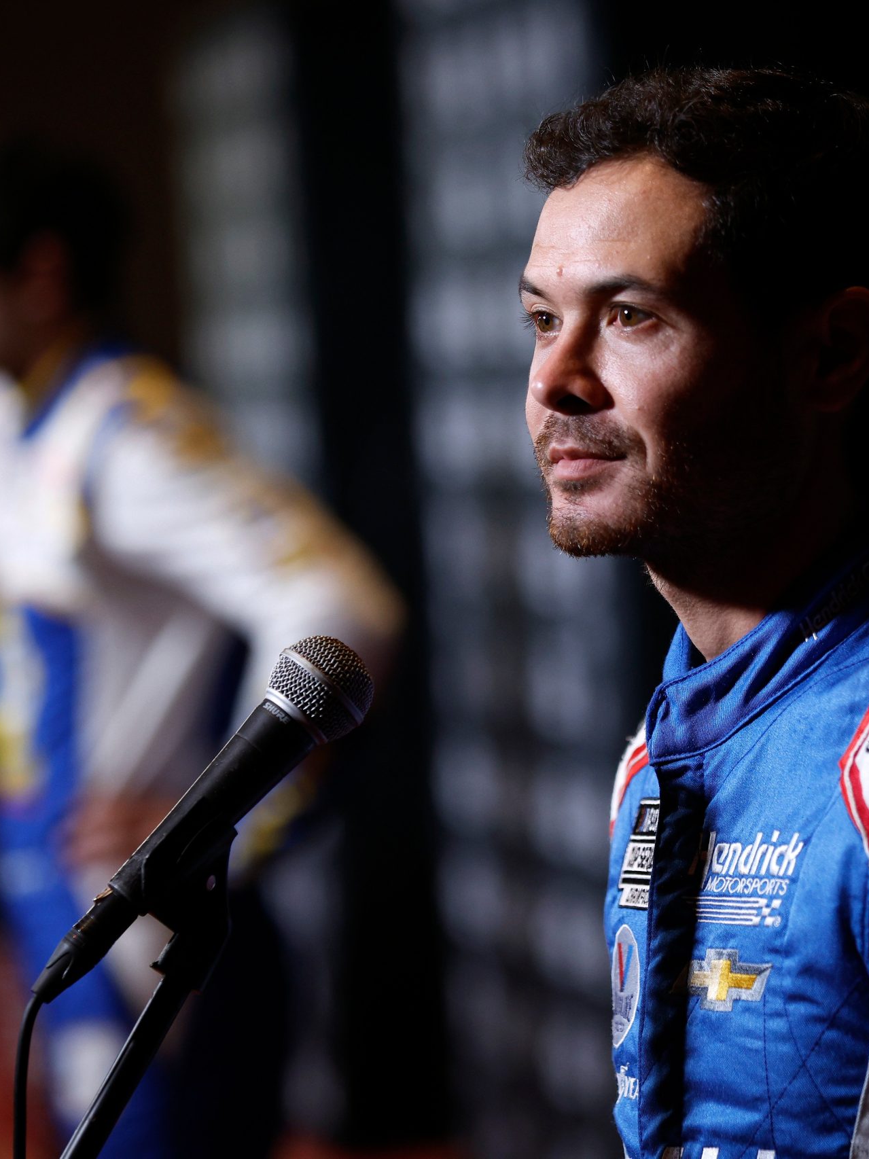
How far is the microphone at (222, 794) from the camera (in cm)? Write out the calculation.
Edges: (33, 985), (370, 676)
Actual size across the line of sight ≈ 21.0 cm
Size in the image = sqrt((370 - 33)^2 + (985 - 676)^2) = 457 px
Focal length ≈ 8310 px
Distance = focal length * actual size / size in the image = 8310 * 21.0 / 457 = 381.9 cm
